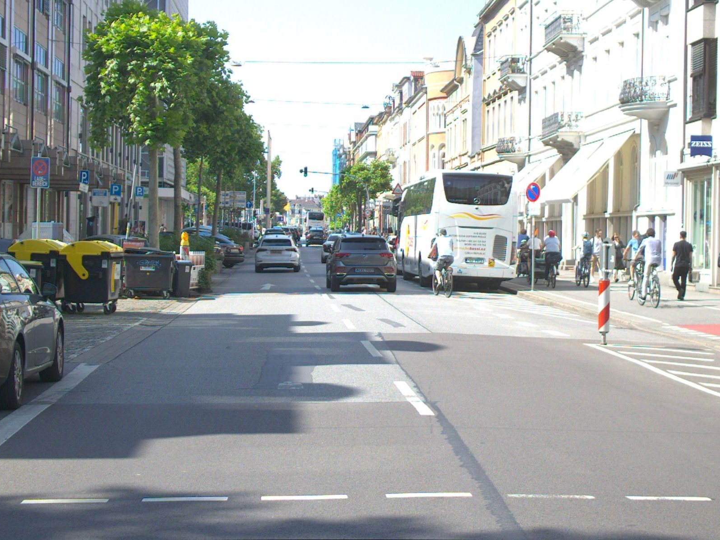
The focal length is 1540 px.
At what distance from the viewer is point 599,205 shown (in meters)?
62.4

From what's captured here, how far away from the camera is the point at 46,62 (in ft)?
218

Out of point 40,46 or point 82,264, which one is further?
point 40,46

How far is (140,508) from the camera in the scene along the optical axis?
347 inches

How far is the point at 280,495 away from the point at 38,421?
419cm

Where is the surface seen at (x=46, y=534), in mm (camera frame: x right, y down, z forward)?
(-1647, 1380, 8088)

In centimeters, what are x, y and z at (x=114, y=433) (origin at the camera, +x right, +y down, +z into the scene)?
(-195, 129, 1222)

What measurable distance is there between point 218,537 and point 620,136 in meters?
51.8

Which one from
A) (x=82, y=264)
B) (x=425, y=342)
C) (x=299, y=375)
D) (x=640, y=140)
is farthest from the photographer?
(x=640, y=140)

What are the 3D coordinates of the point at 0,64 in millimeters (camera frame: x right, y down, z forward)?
(-13262, -7538, 56614)

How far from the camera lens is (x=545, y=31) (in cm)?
7625

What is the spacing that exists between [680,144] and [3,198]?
26.7 m

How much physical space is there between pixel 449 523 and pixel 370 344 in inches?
531

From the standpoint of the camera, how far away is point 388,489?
31.2 feet

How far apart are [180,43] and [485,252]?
1101 centimetres

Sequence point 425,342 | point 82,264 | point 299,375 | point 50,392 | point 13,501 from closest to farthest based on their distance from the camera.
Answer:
1. point 13,501
2. point 50,392
3. point 299,375
4. point 425,342
5. point 82,264

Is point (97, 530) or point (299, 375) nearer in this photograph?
point (97, 530)

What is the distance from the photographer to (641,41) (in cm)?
5496

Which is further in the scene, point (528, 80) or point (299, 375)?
point (528, 80)

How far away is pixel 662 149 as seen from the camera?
51.3 m

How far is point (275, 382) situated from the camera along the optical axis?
53.7 ft

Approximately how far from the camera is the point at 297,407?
14.0m

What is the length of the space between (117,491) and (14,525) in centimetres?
120
